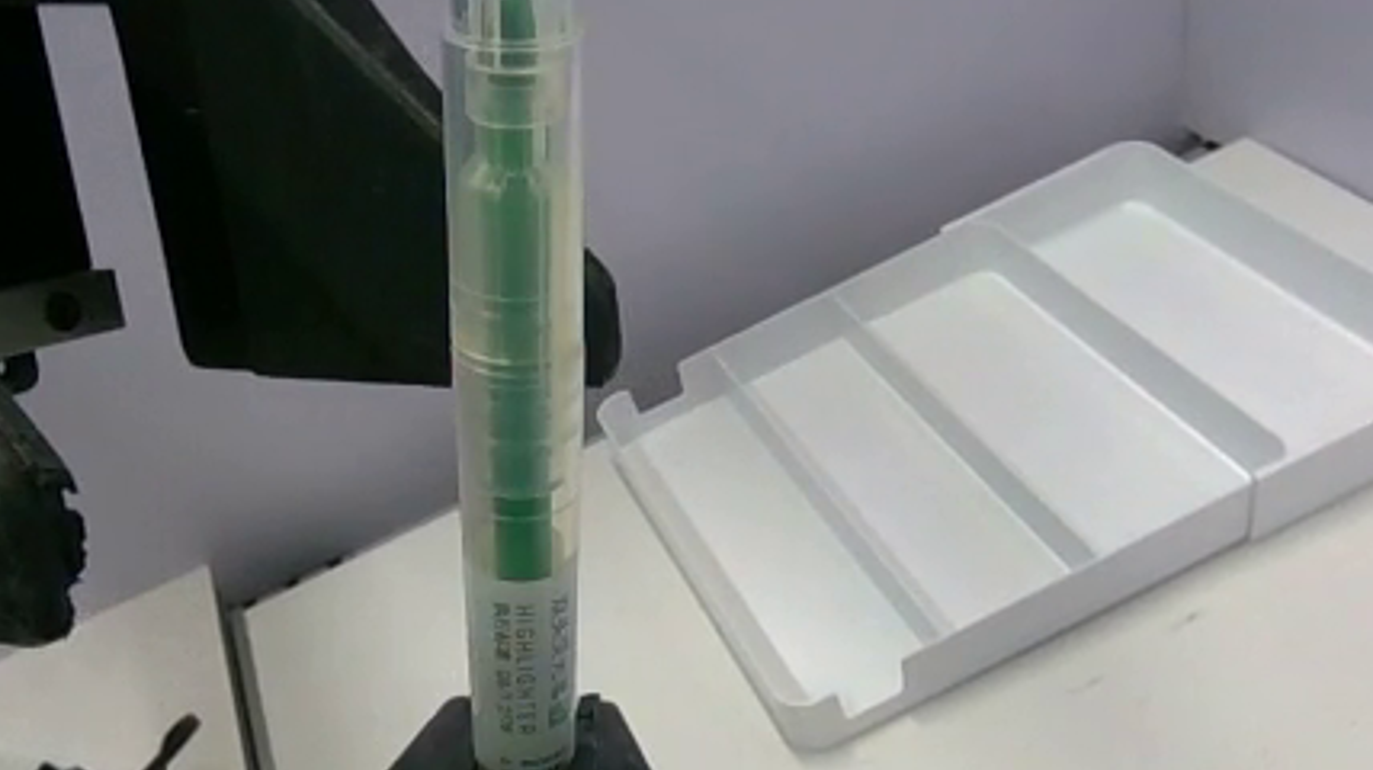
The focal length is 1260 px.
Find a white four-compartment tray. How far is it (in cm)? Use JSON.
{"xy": [1117, 376], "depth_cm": 67.4}
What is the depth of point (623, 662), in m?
0.651
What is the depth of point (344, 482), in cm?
79.3
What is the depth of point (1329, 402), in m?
0.621
